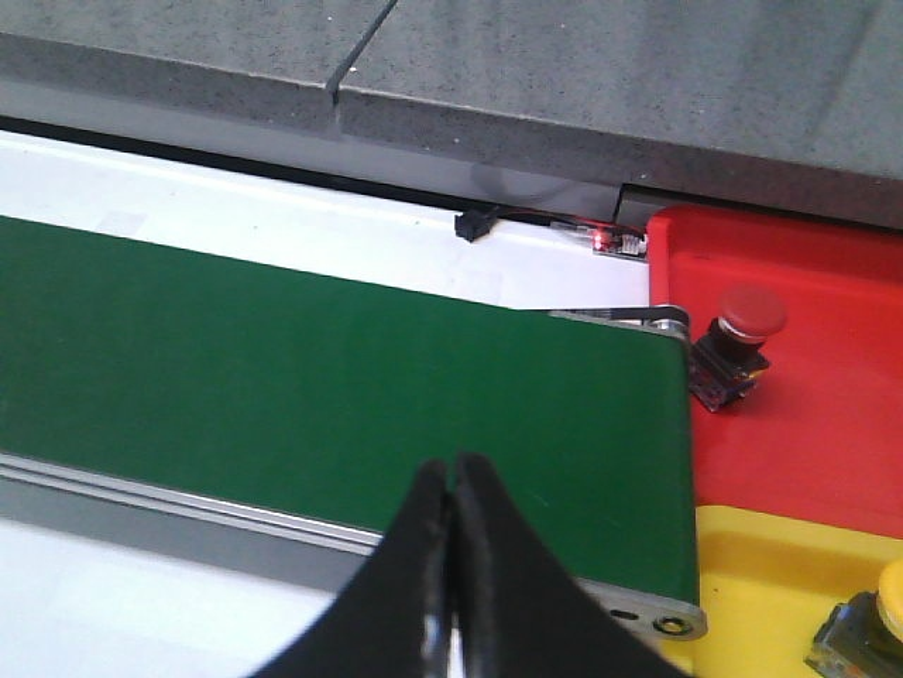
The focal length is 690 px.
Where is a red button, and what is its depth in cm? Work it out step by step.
Location: (754, 310)
Opposite edges: (720, 310), (786, 310)
Span in the image = 786 - 720 = 66 px
Physical span: about 3.6 cm
Distance = focal length * physical span / span in the image = 690 * 3.6 / 66 = 37.6 cm
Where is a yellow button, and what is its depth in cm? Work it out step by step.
Location: (892, 575)
Opposite edges: (890, 564), (890, 630)
Span in the image = 630 - 564 = 66 px
Physical span: about 2.6 cm
Distance = focal length * physical span / span in the image = 690 * 2.6 / 66 = 27.2 cm
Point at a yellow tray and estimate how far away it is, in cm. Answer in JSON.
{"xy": [776, 572], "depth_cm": 35.6}
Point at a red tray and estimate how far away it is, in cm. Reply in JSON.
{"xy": [810, 448], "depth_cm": 42.2}
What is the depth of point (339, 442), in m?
0.325
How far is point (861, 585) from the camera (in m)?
0.352
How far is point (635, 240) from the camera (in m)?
0.537
